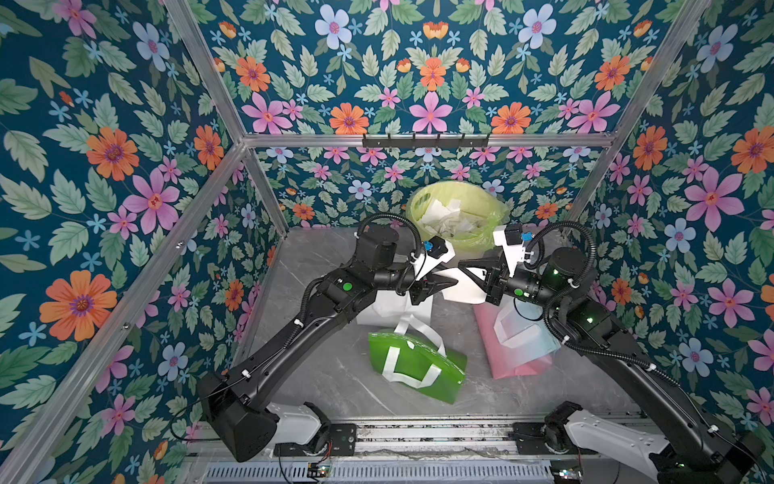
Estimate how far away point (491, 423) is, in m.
0.783
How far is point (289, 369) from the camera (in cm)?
44.3
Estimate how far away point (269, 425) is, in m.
0.435
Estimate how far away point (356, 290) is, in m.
0.494
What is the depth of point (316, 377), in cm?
86.4
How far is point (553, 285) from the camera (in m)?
0.495
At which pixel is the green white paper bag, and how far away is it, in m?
(413, 355), 0.690 m
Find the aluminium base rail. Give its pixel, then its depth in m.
(460, 440), 0.762 m
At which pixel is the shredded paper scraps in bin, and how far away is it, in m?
(450, 220), 1.023 m
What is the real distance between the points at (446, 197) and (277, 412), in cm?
75.5
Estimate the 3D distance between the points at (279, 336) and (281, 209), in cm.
86.7
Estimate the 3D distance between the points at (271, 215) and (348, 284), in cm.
84.0
